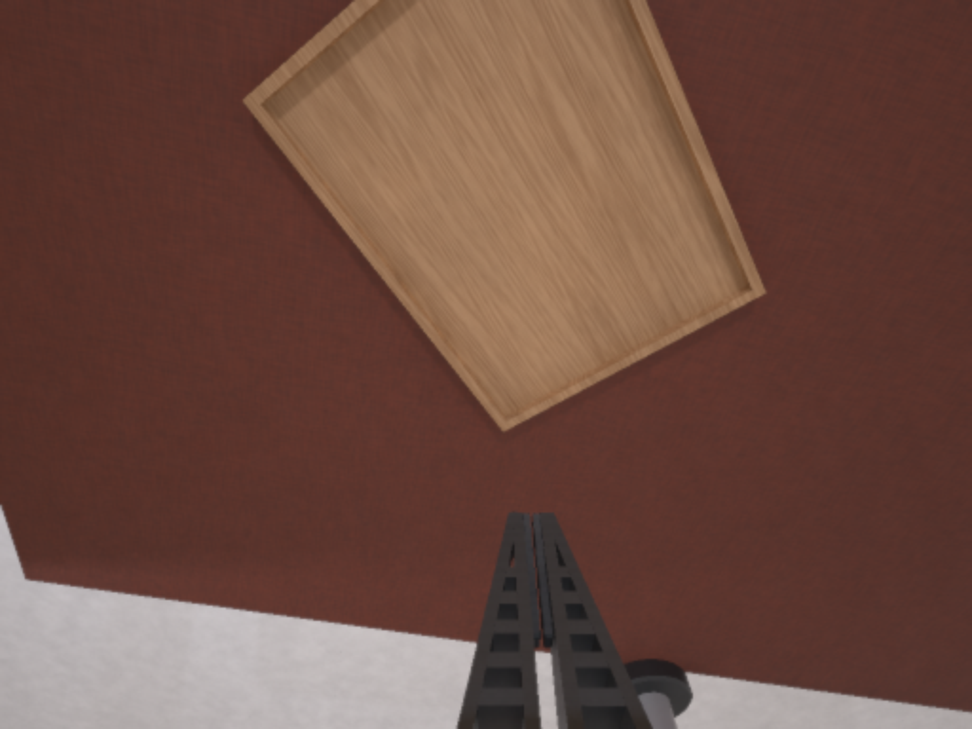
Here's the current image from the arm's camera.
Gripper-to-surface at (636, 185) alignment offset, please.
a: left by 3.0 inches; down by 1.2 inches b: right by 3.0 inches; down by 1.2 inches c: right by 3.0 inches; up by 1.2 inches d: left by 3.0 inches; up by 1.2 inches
c: right by 3.0 inches; up by 1.2 inches
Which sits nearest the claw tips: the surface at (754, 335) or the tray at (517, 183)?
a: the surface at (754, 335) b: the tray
b: the tray
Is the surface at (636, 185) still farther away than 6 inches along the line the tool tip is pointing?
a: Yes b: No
a: Yes
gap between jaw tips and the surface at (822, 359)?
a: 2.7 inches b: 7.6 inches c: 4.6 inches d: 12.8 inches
d: 12.8 inches
